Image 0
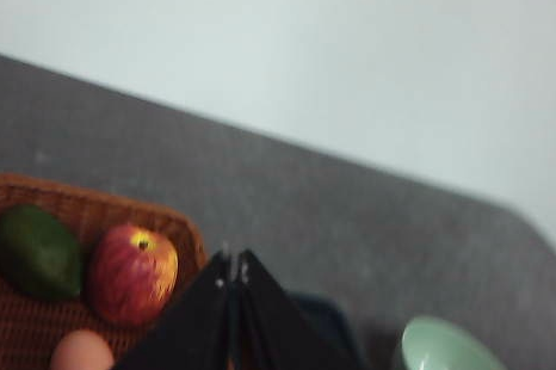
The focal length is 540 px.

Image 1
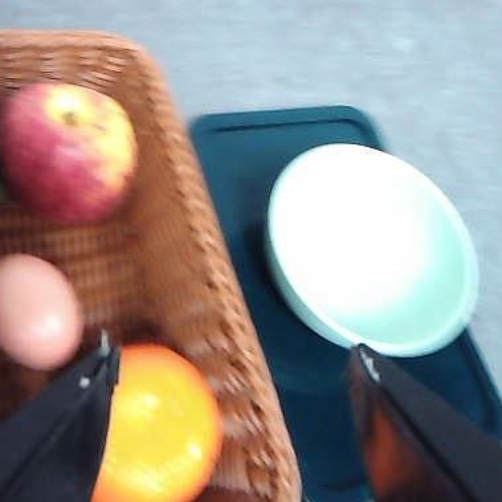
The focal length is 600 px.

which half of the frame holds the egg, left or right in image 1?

left

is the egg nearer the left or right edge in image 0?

left

